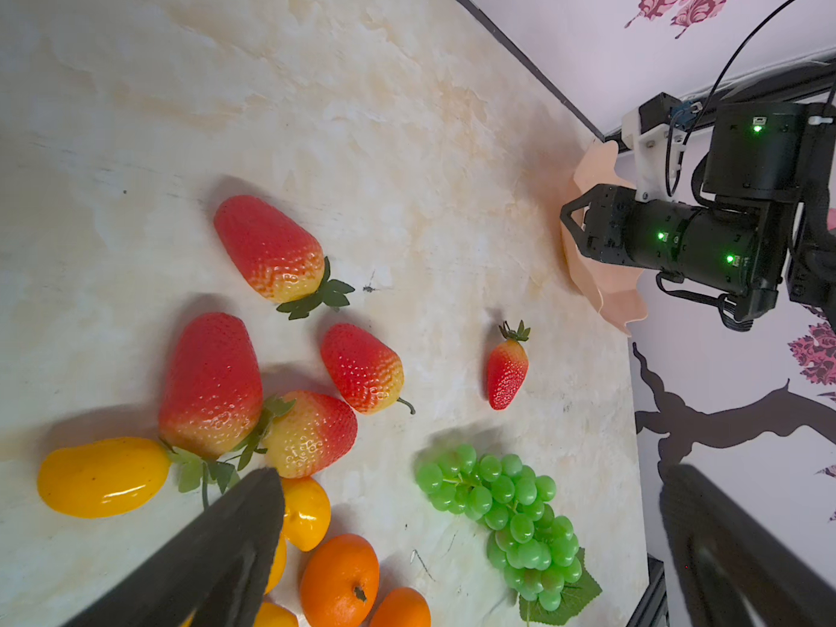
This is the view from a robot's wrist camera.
Prompt: If objects in the photo were listed from top to bottom, which of the small strawberry at <364, 365> or the black strip at <785, 84> would come later?
Response: the small strawberry

Prompt: If the image is turned a quarter turn clockwise, does the black strip at <785, 84> end up lower or higher than the small strawberry at <364, 365>?
Response: lower

Prompt: The arm sets a ruler down so it separates the small strawberry at <364, 365> from the black strip at <785, 84>. Which side of the ruler is the small strawberry at <364, 365> on in the image, right or left?
Response: left

Prompt: For the small strawberry at <364, 365> and the black strip at <785, 84> to be equally far from the camera by moving only the small strawberry at <364, 365>, should the small strawberry at <364, 365> go away from the camera or toward the camera?
Response: away from the camera

Prompt: If a robot cleared objects in order of distance from the camera, nearest first, would the black strip at <785, 84> be cleared before the small strawberry at <364, 365>?
Response: no

